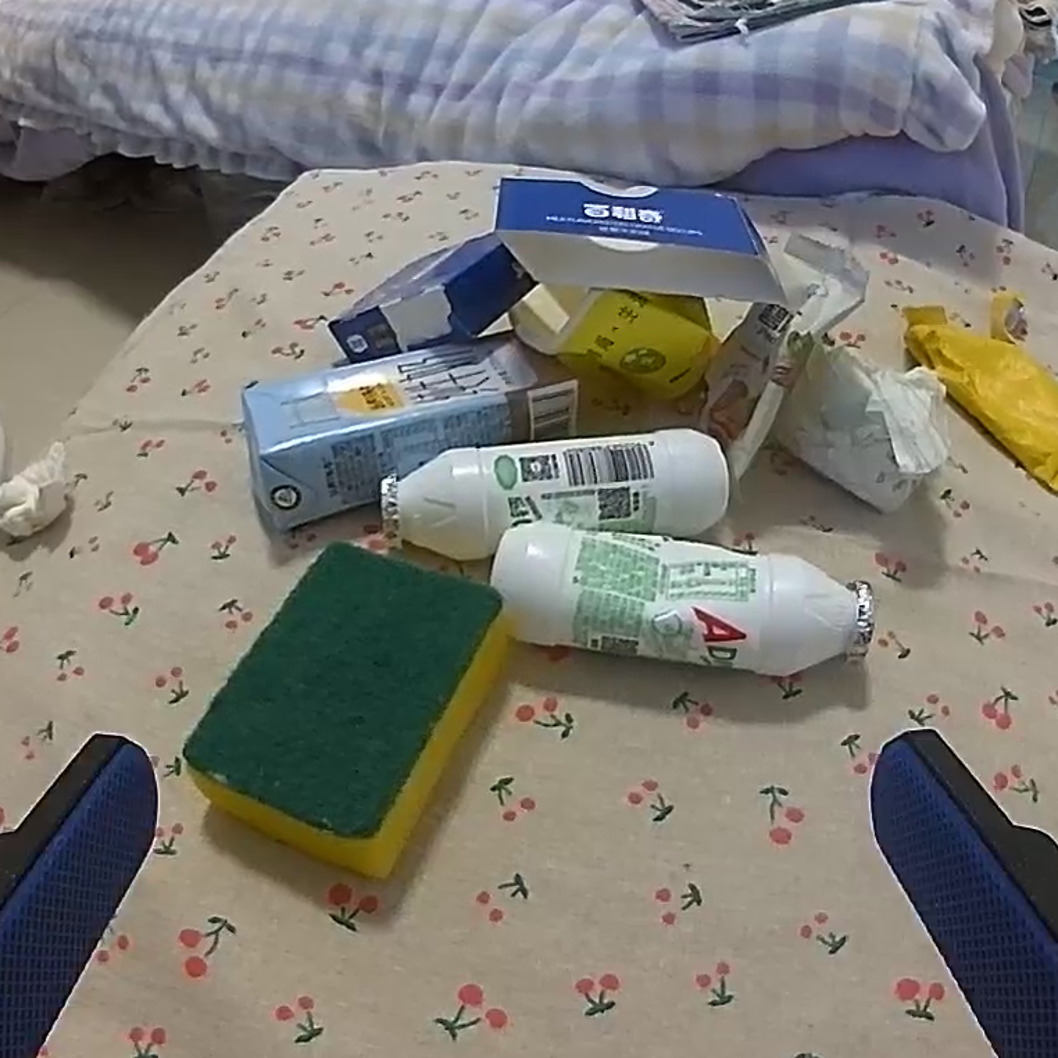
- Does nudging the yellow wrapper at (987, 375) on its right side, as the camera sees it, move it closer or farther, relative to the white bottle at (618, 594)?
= closer
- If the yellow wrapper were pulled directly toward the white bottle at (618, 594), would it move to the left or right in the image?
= left
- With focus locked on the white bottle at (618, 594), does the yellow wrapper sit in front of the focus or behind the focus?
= behind the focus
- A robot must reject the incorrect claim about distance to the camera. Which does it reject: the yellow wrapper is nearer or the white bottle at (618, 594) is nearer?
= the yellow wrapper is nearer
